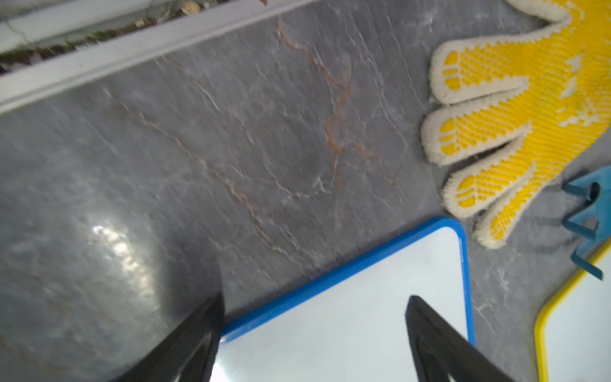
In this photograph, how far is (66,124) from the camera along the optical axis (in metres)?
0.072

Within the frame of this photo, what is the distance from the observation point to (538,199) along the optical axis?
174mm

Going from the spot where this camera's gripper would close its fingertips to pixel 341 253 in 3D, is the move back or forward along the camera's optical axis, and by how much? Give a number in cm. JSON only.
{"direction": "forward", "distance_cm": 2.1}

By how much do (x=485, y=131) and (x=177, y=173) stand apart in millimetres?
170

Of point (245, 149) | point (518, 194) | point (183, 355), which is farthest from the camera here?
point (518, 194)

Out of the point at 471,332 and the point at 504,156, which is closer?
the point at 504,156

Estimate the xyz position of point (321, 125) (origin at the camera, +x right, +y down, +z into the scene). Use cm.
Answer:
(0.6, -2.8, 10.2)

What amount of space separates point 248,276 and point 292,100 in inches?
3.09

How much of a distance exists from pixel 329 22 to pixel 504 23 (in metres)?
0.120

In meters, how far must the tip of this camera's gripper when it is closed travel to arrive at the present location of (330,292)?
0.025

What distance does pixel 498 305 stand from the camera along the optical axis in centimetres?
17.7

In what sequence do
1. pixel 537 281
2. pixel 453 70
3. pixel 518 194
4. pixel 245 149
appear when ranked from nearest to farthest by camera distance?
pixel 245 149 → pixel 453 70 → pixel 518 194 → pixel 537 281

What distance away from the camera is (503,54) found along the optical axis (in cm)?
12.5

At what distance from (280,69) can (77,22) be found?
0.068m

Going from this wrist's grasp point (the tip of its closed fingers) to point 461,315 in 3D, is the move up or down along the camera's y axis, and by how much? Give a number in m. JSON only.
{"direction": "down", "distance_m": 0.039}

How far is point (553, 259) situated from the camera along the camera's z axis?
19.7 cm

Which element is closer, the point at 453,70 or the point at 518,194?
the point at 453,70

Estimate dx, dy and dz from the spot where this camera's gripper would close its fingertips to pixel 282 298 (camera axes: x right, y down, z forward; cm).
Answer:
(-1.3, 0.1, 1.2)

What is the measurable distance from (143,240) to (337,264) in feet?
0.292

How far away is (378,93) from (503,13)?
0.102 meters

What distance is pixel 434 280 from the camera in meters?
0.144

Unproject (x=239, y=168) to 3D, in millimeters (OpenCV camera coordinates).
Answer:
(-30, -8, 92)

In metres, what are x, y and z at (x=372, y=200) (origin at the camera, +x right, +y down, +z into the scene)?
(0.035, 0.006, 0.118)

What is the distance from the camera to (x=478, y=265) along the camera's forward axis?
0.524 feet

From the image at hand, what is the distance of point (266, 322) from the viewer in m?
0.105

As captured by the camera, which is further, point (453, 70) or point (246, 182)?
point (453, 70)

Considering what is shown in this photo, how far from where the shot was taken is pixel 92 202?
77mm
